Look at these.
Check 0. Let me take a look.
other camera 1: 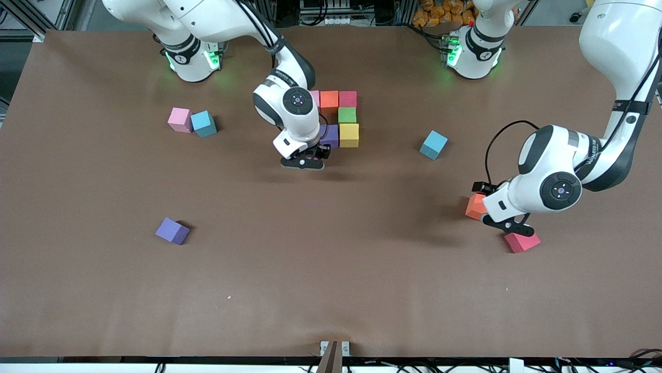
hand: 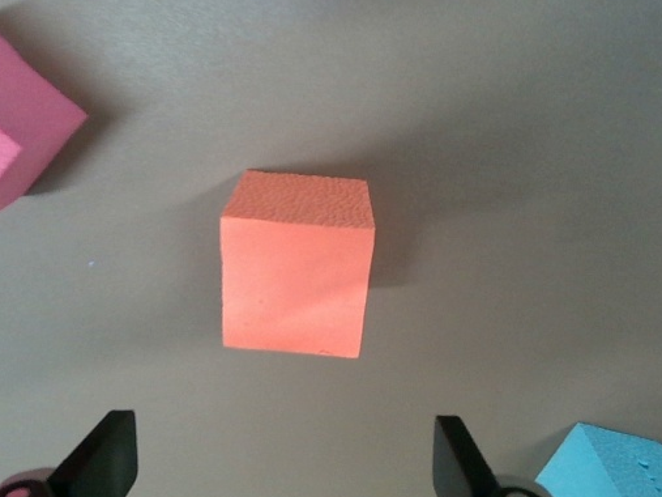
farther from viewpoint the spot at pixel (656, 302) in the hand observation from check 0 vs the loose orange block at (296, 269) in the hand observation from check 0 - The spot at pixel (656, 302) in the hand observation from check 0.
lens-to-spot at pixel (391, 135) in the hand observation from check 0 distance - 238 mm.
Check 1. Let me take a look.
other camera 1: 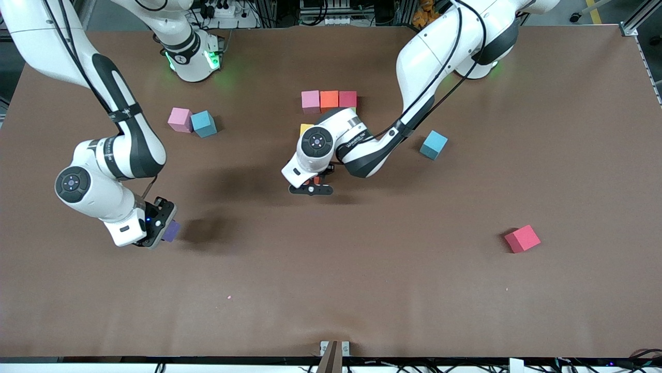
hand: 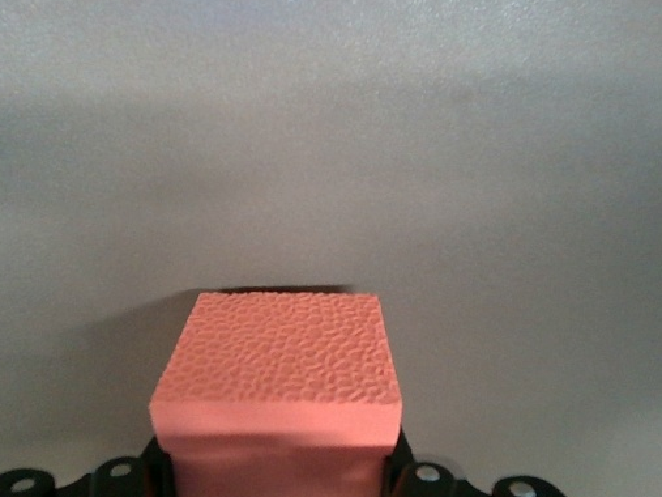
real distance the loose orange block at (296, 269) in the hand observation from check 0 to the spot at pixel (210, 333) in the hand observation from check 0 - 110 mm.
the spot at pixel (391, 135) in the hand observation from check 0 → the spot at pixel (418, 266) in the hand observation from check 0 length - 71 mm.
